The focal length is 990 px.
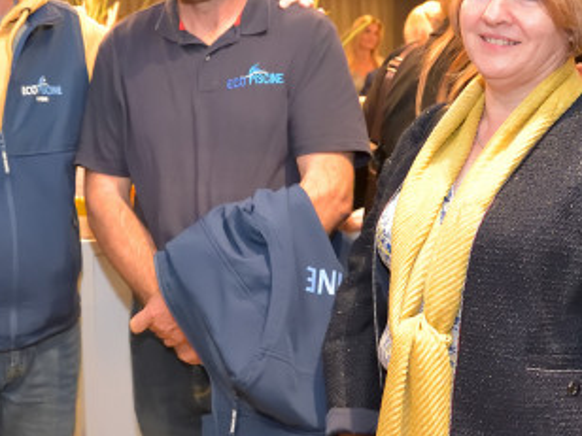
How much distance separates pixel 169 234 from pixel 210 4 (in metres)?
0.49

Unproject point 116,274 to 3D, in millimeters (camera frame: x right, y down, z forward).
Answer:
(-424, 138, 2363)

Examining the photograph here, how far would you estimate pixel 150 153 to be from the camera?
2002 millimetres

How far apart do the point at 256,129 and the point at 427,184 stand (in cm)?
49

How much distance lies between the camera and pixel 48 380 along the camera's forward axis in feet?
6.57

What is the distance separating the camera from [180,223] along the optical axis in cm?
199

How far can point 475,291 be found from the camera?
1.44 m

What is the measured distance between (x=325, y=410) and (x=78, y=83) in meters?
0.85

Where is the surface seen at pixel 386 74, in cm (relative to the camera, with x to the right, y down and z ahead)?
(35, -54, 377)

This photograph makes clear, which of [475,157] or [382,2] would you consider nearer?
[475,157]

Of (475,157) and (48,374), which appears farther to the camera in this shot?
(48,374)

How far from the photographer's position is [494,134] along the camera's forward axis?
5.11 ft

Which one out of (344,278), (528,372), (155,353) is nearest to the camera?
(528,372)

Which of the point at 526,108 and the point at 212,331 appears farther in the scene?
the point at 212,331

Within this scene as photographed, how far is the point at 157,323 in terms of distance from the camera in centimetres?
197

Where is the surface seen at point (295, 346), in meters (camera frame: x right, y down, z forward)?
(0.01, 0.24, 1.83)

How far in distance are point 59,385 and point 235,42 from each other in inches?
31.6

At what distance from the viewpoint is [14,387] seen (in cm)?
198

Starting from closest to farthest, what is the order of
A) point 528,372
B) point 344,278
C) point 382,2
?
point 528,372 → point 344,278 → point 382,2

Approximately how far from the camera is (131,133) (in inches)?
79.6

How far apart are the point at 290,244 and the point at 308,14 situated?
55 centimetres

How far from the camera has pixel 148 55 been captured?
2020 millimetres

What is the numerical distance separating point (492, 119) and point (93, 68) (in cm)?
91
